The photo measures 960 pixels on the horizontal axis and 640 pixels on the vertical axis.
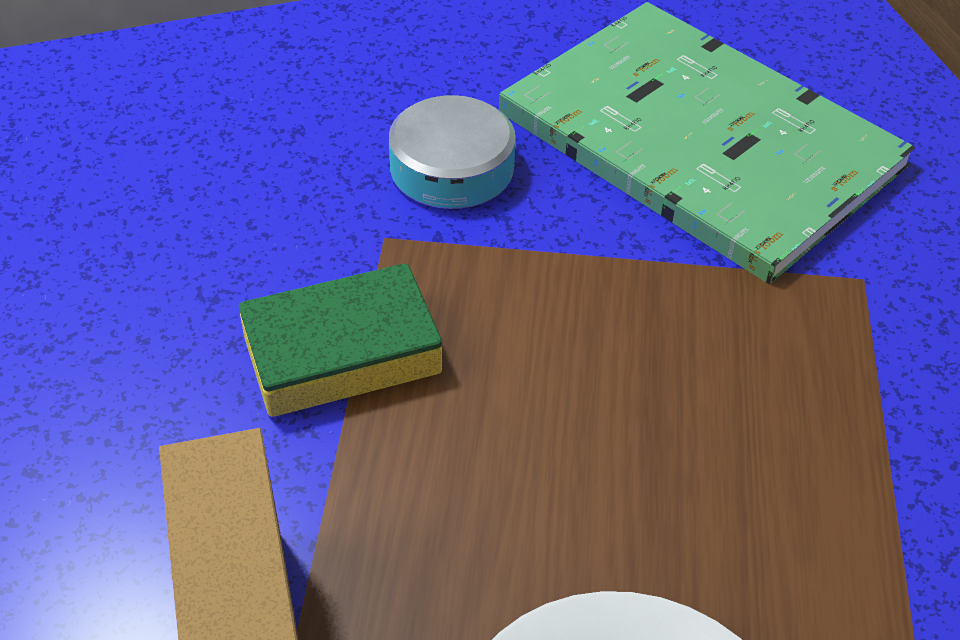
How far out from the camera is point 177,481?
1.896 feet

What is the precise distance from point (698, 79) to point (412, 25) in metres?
0.228

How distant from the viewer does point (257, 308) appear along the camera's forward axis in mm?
738

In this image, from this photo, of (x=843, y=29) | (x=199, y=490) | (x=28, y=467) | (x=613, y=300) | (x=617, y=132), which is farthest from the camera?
(x=843, y=29)

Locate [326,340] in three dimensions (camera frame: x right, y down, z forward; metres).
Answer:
(-0.088, 0.012, 0.722)

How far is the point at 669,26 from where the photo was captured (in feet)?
3.138

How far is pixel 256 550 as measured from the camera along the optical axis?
554mm

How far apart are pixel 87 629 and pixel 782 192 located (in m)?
0.505

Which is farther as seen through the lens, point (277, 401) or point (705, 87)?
point (705, 87)

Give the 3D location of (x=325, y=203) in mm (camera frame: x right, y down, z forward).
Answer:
(-103, -78, 844)

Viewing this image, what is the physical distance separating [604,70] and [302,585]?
454 mm

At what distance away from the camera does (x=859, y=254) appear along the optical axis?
2.694 ft

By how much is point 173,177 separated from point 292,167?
0.081 meters

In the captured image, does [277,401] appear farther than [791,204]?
No

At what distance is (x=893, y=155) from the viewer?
86.1cm

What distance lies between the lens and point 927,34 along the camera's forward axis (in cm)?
241.0

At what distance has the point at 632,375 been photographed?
0.748m

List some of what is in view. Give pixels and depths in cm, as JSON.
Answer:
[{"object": "can", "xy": [452, 152], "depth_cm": 82.8}]
